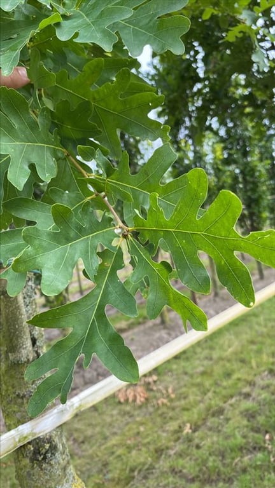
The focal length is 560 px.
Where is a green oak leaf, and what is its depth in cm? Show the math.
Position in the image: (85, 335)
Opposite edges: (33, 415), (121, 251)
Size in pixels = √((121 - 33)² + (415 - 251)²) = 186 px
True size ≈ 15.0 cm
Distance from the camera = focal length · true size / size in pixels = 560 · 15.0 / 186 = 45.2 cm
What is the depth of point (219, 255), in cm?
41.8
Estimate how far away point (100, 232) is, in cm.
45.5
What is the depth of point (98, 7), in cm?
44.4
